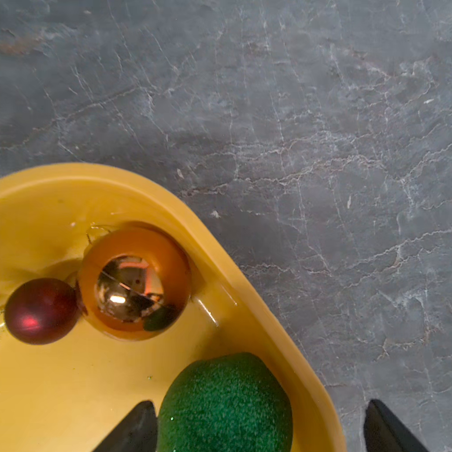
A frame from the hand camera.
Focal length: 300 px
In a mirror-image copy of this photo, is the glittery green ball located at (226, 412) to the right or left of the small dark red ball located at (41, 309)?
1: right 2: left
2
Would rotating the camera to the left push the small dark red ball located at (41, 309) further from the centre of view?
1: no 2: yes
1
